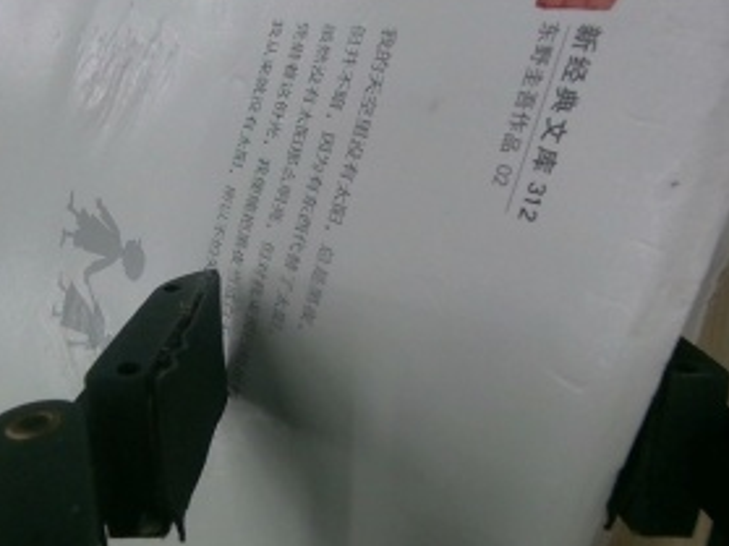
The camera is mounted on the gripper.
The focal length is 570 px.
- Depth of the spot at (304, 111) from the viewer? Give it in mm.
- 87 millimetres.
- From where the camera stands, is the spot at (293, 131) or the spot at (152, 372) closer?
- The spot at (152, 372).
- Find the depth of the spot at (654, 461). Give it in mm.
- 68 millimetres.
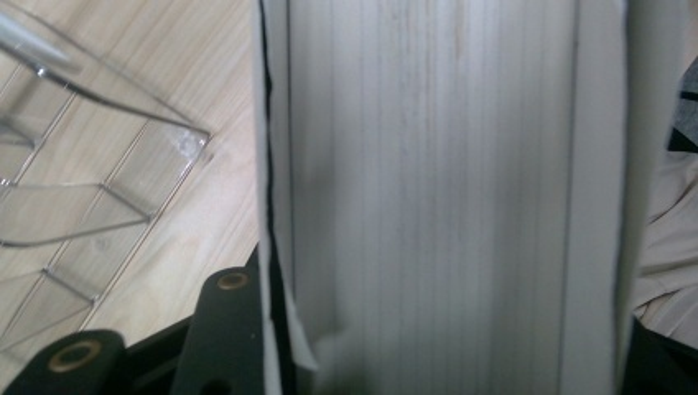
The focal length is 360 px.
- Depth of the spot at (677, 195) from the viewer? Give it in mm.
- 345 millimetres.
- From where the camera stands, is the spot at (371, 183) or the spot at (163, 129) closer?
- The spot at (371, 183).
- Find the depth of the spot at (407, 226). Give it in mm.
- 61 millimetres.
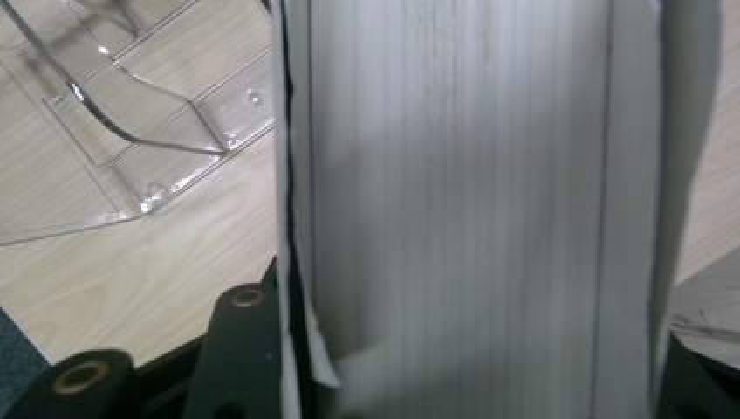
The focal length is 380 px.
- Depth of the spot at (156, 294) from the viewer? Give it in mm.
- 282 millimetres.
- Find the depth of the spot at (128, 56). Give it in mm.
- 259 millimetres.
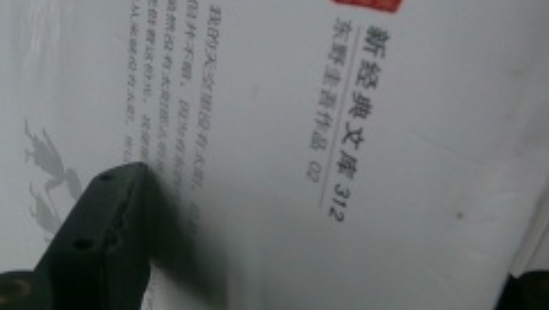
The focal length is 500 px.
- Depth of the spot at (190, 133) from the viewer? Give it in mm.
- 91 millimetres.
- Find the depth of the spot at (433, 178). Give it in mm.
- 66 millimetres.
